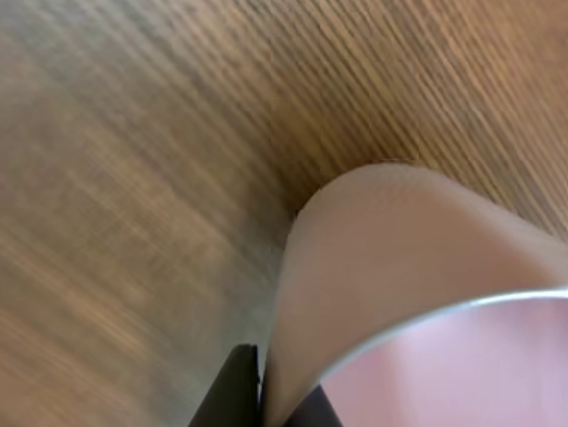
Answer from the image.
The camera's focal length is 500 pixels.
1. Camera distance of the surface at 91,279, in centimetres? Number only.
16.6
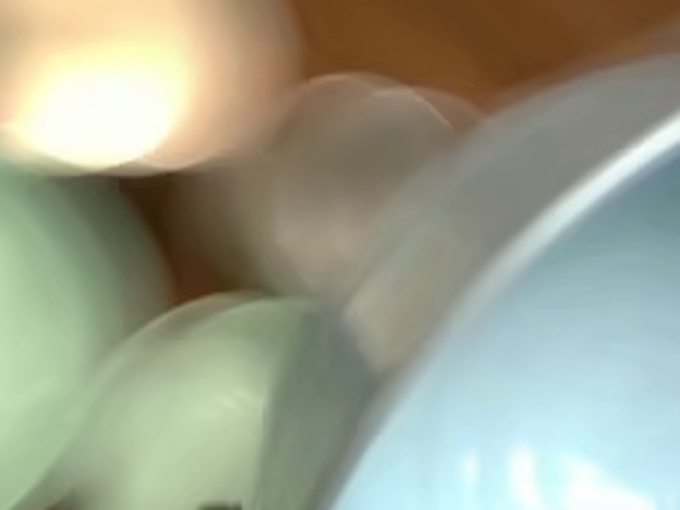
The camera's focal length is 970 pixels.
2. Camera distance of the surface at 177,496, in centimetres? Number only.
35.5
